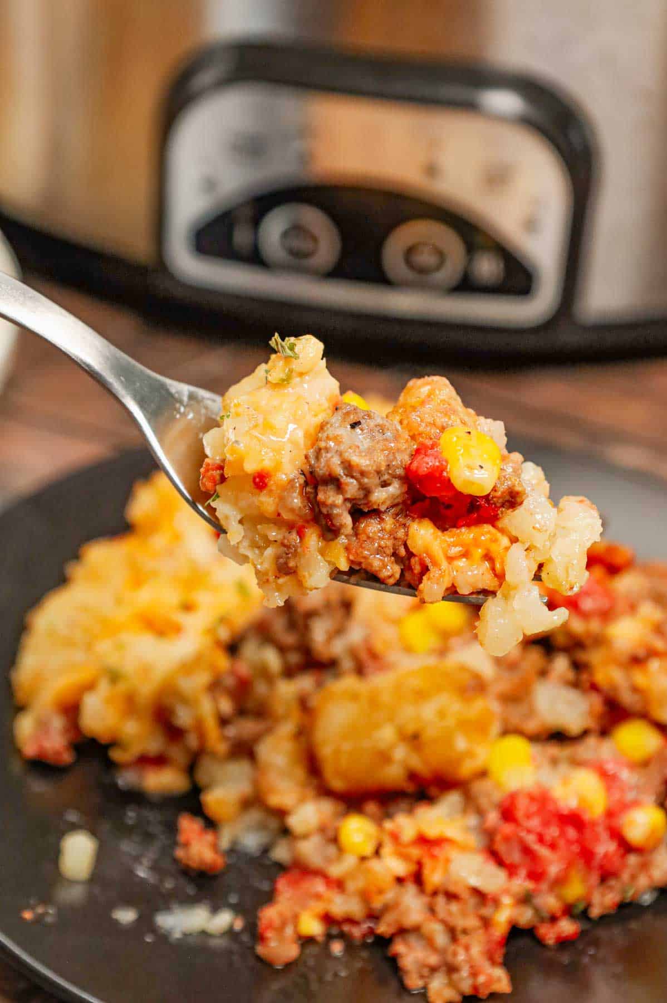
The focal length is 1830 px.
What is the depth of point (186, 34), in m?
0.449
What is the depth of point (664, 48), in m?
0.435
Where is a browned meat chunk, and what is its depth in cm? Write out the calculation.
Location: (358, 465)
Endpoints: (338, 531), (373, 411)
Apparent size = √((373 − 338)² + (531 − 411)²) = 125 px
True size ≈ 1.9 cm
Distance = focal length × true size ÷ apparent size = 1830 × 1.9 ÷ 125 = 27.8 cm
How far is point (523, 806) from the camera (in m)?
0.321
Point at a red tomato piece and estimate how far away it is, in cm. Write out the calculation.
Location: (586, 599)
Endpoints: (549, 601), (613, 598)
Apparent size = √((613 − 549)² + (601 − 598)²) = 64 px
True size ≈ 1.2 cm
Distance = focal length × true size ÷ apparent size = 1830 × 1.2 ÷ 64 = 34.3 cm
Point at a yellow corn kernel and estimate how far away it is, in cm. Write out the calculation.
Location: (471, 459)
Endpoints: (452, 428), (488, 492)
Apparent size = √((488 − 452)² + (492 − 428)²) = 73 px
True size ≈ 1.1 cm
Distance = focal length × true size ÷ apparent size = 1830 × 1.1 ÷ 73 = 27.6 cm
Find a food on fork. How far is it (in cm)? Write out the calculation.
Location: (388, 496)
Endpoints: (207, 433), (586, 571)
Apparent size = √((586 − 207)² + (571 − 433)²) = 403 px
True size ≈ 6.4 cm
Distance = focal length × true size ÷ apparent size = 1830 × 6.4 ÷ 403 = 29.1 cm
